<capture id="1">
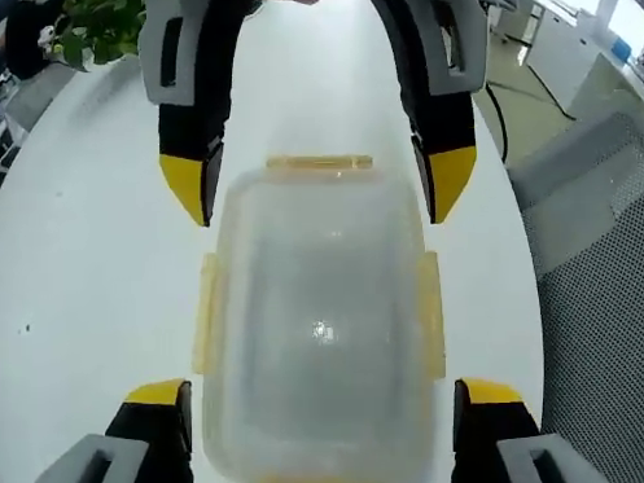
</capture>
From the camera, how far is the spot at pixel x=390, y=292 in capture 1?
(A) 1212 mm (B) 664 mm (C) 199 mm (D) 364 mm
C
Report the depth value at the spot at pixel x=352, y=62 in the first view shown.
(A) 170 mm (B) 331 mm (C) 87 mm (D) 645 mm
B
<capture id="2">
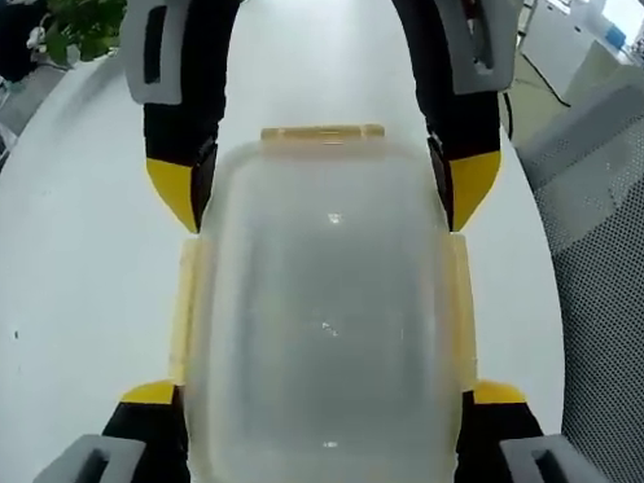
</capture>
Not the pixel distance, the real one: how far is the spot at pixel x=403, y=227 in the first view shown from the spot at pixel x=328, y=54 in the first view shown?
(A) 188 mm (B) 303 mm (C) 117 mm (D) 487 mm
B
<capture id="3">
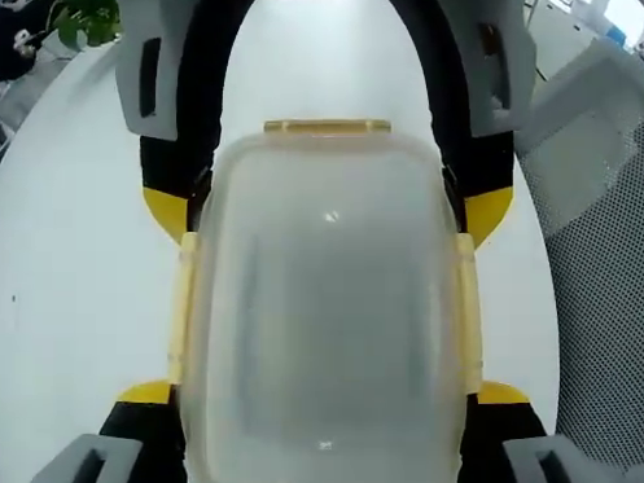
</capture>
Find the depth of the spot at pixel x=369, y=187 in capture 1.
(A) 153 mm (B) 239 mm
B
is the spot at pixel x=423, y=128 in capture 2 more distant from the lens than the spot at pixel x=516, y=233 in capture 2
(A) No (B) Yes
B
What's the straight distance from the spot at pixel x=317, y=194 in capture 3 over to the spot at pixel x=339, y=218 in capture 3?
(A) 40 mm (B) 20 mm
B
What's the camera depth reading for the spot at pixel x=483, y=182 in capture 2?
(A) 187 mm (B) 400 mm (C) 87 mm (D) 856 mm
C
